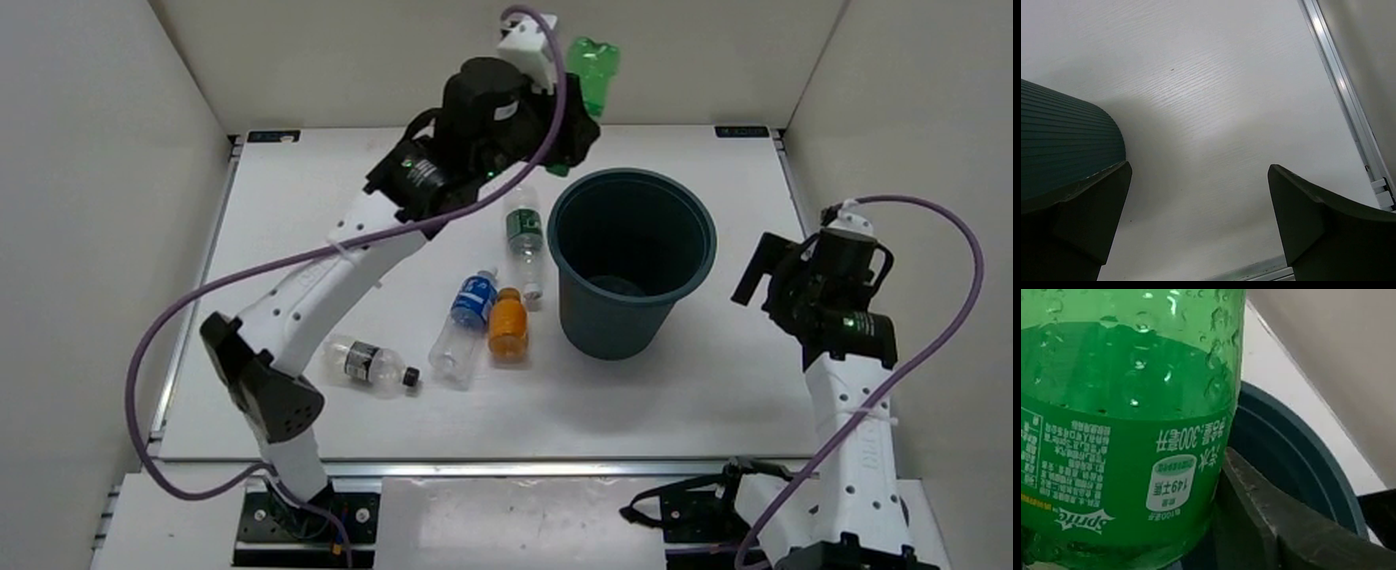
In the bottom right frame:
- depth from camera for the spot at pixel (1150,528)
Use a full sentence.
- The z-distance from the camera to the spot at pixel (1150,528) is 4.4 inches.
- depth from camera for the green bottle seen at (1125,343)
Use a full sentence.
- The z-distance from the camera to the green bottle seen at (1125,343) is 3.8 inches.
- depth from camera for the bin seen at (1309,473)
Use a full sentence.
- The z-distance from the camera to the bin seen at (1309,473) is 15.6 inches.
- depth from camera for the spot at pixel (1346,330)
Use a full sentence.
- The z-distance from the camera to the spot at pixel (1346,330) is 28.4 inches.
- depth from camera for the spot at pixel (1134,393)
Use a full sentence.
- The z-distance from the camera to the spot at pixel (1134,393) is 3.9 inches.
